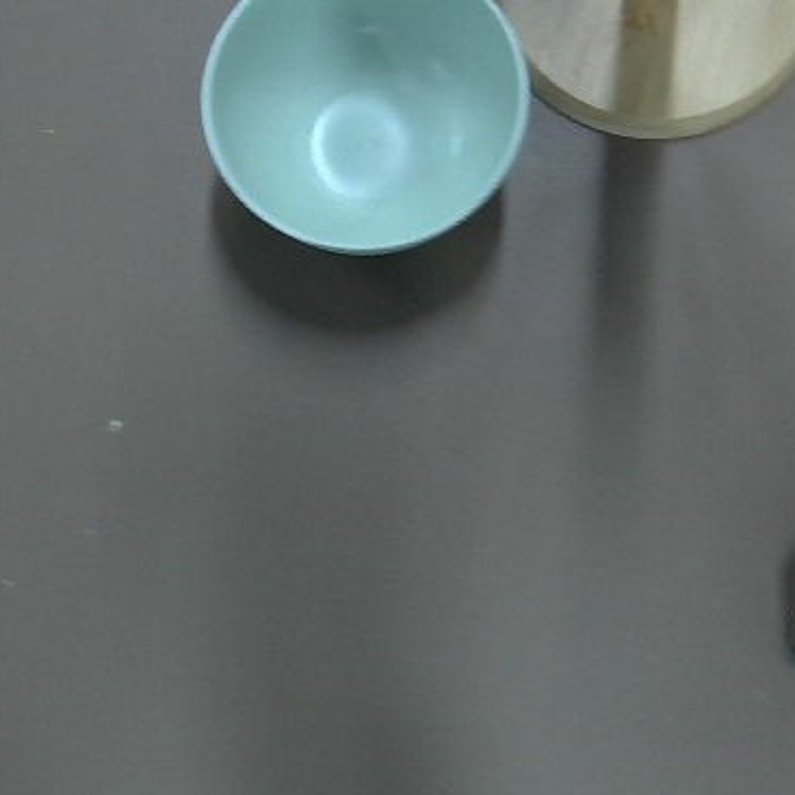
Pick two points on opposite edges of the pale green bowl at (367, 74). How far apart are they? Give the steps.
True size ≈ 13.4 cm
Edges: (202, 99), (527, 99)
Apparent size = 527 − 202 = 325 px
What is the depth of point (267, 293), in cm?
45.9
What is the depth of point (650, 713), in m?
0.412
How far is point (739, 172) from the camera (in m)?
0.449
